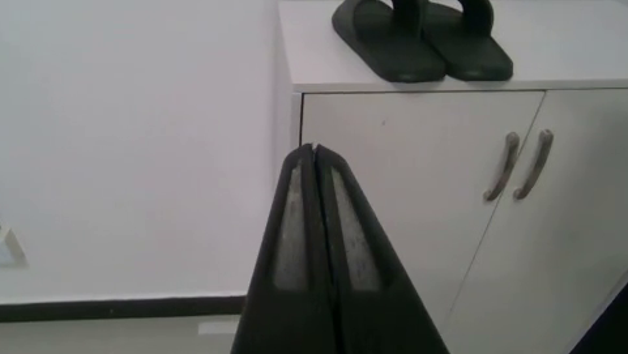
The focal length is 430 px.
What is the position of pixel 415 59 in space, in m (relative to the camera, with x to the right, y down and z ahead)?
(0.094, -0.110, 0.407)

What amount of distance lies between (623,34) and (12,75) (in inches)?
32.73

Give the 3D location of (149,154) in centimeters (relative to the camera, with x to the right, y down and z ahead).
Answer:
(-28.1, -3.8, 70.2)

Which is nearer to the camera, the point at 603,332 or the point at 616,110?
the point at 616,110

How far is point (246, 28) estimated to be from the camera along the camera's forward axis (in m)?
0.609

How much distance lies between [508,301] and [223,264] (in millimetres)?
534

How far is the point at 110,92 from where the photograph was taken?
628 millimetres

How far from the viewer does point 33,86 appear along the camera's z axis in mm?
603

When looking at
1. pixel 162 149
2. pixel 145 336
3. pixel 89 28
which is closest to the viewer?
pixel 89 28

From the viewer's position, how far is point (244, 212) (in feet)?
2.641

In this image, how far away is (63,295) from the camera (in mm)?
875

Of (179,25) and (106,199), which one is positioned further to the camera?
(106,199)

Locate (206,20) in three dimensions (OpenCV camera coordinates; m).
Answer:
(-0.153, -0.223, 0.594)

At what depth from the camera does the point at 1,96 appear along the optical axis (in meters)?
0.603

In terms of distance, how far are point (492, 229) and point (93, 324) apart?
85.2 centimetres

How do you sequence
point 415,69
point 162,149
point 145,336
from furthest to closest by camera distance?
point 145,336
point 162,149
point 415,69

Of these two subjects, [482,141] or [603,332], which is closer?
[482,141]

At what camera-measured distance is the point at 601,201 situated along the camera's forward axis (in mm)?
539

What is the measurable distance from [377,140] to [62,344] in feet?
2.821

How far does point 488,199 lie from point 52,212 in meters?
0.720

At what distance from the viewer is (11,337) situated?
2.857 feet

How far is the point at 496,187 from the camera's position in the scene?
486 millimetres

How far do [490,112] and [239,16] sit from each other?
36.5 centimetres
